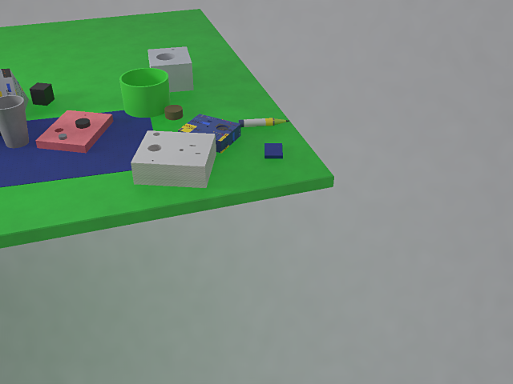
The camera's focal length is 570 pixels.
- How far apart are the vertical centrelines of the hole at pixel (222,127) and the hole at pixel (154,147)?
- 18cm
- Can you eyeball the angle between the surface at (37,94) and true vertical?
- 0°
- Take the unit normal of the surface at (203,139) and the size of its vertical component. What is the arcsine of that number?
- 90°
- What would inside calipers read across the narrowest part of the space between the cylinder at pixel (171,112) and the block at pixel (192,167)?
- 15cm
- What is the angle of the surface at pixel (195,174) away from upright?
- 0°
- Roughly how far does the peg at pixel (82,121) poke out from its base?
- 1cm
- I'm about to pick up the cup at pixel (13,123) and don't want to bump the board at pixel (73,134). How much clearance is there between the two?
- 3cm
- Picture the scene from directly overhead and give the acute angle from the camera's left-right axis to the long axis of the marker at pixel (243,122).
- 7°
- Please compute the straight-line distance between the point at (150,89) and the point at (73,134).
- 20cm
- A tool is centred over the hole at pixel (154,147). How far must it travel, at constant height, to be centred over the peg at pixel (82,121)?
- 24cm
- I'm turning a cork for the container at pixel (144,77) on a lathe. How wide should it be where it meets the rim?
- 11cm
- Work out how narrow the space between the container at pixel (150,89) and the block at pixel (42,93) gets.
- 19cm
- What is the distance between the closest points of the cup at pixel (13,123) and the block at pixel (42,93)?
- 16cm
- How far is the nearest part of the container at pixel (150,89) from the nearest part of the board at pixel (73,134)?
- 4cm
